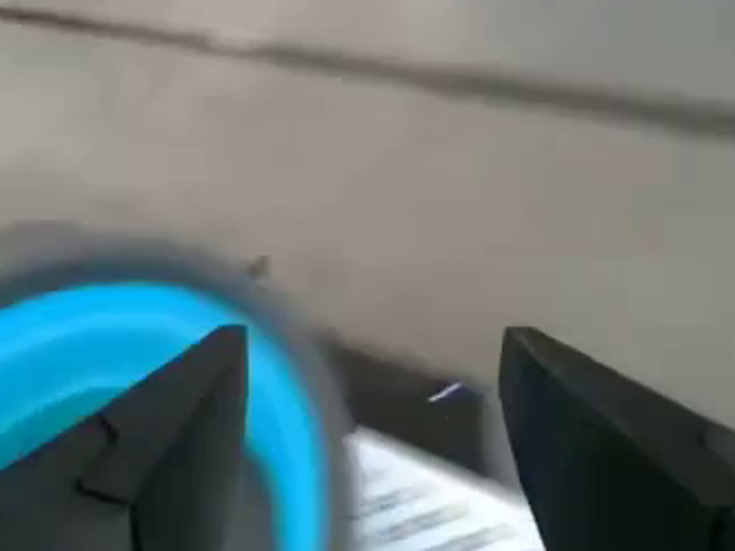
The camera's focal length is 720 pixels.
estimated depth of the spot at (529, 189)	1.42m
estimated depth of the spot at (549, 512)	0.09m
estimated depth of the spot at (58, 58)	2.01m
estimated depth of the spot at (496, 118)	1.58m
